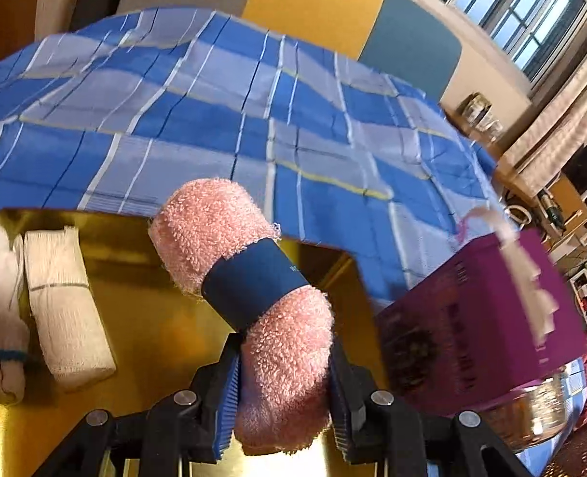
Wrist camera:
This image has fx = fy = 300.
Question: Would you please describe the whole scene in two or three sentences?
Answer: A black gripper holds a rolled pink towel with a dark blue band above a shallow gold-coloured box, which has pale cloth rolls at its left side. Behind it is a surface covered with a blue and white checked cloth, and a purple container with a pale ribbon stands to the right. Part of a window and some wooden furniture are visible in the background.

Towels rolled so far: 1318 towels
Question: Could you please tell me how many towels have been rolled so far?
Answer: So far, 1318 towels have been rolled.

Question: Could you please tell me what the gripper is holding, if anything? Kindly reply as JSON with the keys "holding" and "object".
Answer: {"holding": true, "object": "rolled pink towel with a dark blue band"}

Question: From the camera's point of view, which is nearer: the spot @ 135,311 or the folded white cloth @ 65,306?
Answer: The folded white cloth.

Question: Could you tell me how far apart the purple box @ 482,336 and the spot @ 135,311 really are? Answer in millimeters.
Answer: 223 mm.

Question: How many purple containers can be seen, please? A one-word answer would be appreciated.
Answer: One

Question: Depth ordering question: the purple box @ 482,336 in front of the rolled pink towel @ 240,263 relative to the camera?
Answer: Nope.

